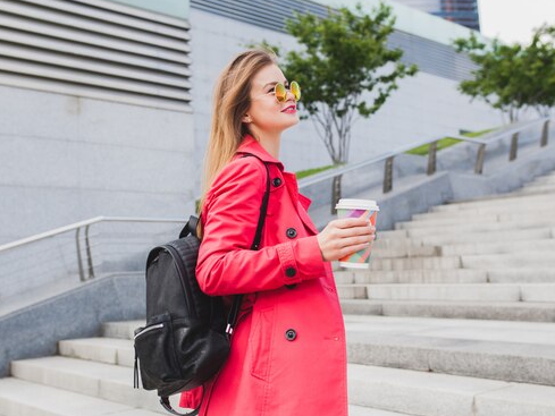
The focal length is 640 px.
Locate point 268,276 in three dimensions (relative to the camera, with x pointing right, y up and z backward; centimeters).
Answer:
(-2, -18, -168)

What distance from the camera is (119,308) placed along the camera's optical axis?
758 centimetres

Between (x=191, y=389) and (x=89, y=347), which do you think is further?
(x=89, y=347)

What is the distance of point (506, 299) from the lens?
235 inches

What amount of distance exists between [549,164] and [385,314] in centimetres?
832

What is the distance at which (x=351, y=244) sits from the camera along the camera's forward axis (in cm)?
164

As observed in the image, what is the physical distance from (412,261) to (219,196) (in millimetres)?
6059

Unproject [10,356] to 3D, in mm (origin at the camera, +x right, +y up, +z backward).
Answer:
(-2840, -1583, -6727)

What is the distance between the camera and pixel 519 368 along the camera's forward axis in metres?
3.78

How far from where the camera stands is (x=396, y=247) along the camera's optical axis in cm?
816

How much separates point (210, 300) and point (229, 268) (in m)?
0.18

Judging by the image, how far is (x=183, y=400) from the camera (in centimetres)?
200

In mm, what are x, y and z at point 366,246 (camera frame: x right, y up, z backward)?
(231, -101, -1666)

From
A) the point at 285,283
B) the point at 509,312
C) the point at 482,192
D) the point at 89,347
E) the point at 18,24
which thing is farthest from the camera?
the point at 482,192

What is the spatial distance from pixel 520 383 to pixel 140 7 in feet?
27.2

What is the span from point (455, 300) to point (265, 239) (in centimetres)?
491

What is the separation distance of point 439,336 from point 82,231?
5.49m

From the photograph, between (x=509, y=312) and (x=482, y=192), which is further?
(x=482, y=192)

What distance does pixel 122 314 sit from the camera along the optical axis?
7.60 metres

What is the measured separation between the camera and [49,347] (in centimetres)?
700

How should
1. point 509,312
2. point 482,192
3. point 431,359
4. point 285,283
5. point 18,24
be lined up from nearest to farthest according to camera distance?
point 285,283, point 431,359, point 509,312, point 18,24, point 482,192

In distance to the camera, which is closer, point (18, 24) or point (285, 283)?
point (285, 283)

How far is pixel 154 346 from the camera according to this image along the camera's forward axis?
5.77 feet
